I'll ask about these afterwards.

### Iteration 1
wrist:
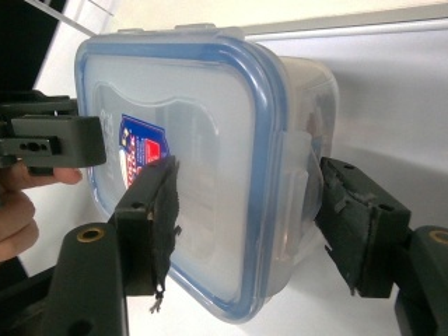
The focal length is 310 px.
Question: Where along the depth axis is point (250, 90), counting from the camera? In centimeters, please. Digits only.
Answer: 6.5

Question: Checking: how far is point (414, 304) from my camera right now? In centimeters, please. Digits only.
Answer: 6.5

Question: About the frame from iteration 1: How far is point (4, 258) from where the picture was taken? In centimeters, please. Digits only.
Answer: 20.9


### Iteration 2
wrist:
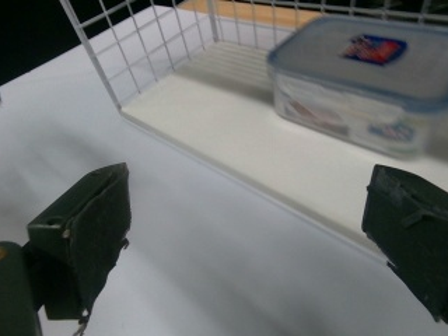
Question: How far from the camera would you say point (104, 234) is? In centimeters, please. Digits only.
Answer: 7.5

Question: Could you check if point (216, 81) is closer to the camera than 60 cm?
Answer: yep

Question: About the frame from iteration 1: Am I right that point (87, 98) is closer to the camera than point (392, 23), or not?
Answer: nope

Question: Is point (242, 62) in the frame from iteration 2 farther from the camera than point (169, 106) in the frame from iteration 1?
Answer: yep

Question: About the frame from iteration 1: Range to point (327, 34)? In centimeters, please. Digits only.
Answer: 15.6

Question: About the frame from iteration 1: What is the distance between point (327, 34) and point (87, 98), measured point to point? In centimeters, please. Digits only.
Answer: 13.1

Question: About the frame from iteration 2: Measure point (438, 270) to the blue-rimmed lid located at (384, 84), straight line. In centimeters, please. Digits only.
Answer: 14.1

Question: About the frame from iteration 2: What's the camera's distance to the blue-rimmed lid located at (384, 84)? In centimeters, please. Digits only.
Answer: 18.0

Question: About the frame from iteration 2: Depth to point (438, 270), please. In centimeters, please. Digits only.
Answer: 6.8

